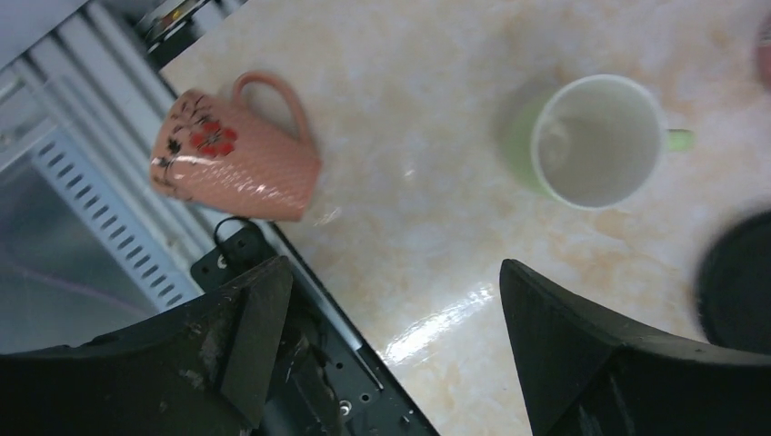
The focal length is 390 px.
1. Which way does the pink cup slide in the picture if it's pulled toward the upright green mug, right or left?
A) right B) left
A)
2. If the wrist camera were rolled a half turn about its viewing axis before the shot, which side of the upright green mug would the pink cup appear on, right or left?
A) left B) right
B)
